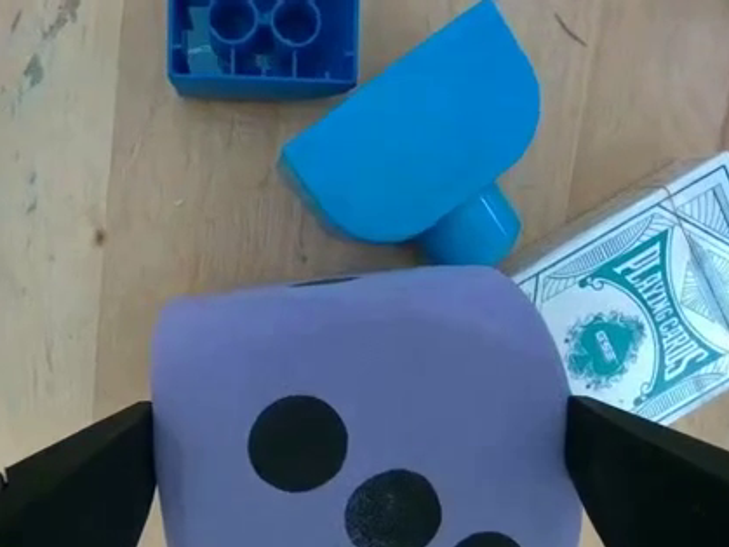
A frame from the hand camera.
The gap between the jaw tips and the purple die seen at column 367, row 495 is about 0.015 m.
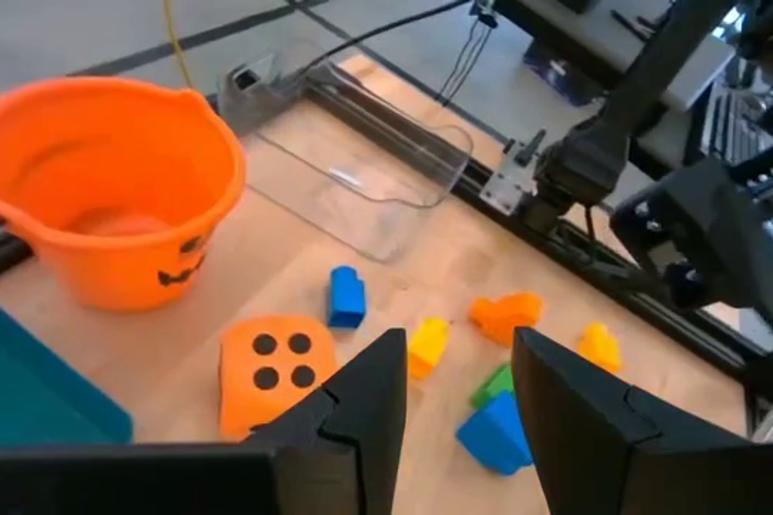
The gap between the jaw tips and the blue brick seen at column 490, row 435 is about 0.315 m.
